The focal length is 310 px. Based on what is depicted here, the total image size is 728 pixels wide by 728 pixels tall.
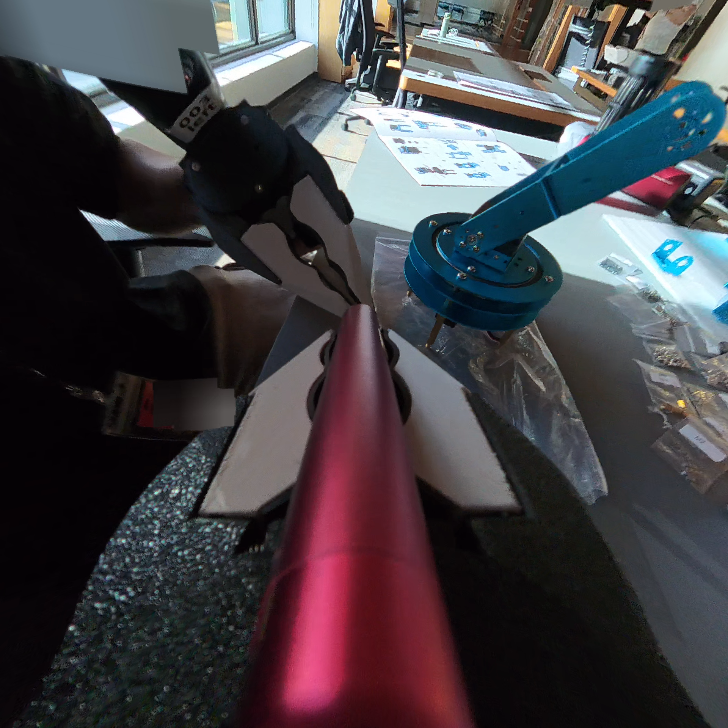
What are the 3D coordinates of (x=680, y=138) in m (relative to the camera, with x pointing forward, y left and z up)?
(0.138, -0.143, 0.102)

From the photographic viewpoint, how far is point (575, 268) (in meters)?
0.396

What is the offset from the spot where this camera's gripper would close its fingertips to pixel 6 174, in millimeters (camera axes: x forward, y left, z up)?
(67, 256, 121)

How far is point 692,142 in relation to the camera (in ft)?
0.449

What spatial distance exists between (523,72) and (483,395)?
6.605 ft

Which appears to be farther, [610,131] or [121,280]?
[121,280]

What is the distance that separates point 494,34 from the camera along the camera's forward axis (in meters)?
4.794

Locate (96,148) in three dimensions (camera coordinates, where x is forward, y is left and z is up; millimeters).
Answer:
(288, 253, 203)

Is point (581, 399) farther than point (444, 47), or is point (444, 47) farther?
point (444, 47)

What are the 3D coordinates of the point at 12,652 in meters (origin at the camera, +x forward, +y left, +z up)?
(0.234, 0.269, -0.221)

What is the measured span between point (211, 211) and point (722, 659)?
390 millimetres

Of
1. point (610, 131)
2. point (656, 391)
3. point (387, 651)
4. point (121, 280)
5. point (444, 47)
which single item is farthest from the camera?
point (444, 47)

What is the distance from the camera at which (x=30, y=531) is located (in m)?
0.244

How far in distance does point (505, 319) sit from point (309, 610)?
22.2 cm

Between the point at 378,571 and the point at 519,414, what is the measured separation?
0.229 m

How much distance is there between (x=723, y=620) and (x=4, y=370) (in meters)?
0.485

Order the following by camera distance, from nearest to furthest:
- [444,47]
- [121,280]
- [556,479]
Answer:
[556,479], [121,280], [444,47]

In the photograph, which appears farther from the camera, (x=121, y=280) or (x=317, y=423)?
(x=121, y=280)

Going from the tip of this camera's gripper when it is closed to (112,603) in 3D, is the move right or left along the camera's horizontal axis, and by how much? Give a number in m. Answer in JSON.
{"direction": "left", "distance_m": 0.040}

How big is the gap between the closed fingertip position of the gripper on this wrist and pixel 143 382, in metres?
0.322

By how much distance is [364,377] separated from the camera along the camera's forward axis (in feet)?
0.283

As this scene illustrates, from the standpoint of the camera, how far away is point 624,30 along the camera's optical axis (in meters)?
2.854

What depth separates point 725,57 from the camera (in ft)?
13.285

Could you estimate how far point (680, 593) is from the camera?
17.9 cm

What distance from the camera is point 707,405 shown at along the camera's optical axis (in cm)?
27.5

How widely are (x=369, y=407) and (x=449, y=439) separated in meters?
0.023

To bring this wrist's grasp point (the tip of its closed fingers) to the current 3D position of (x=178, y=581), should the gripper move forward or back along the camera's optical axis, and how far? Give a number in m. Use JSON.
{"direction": "back", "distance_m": 0.100}
